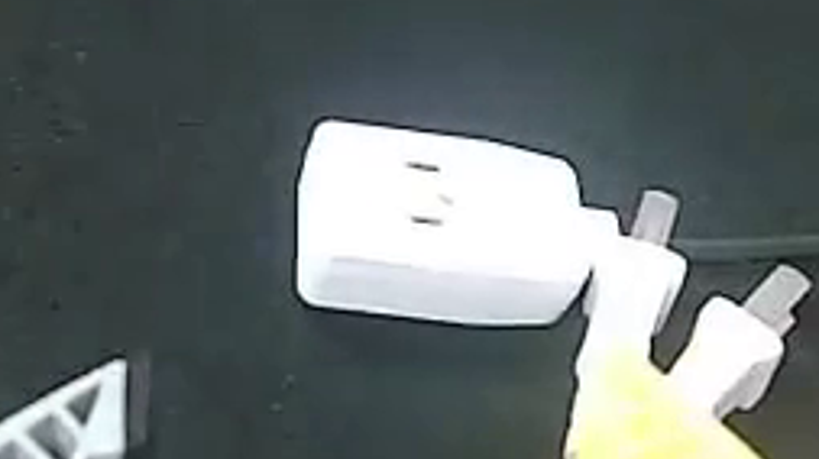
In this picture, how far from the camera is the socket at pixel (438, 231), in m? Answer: 0.251 m
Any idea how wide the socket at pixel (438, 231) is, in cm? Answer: 3.3 cm
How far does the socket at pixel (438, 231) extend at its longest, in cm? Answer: 5.3 cm
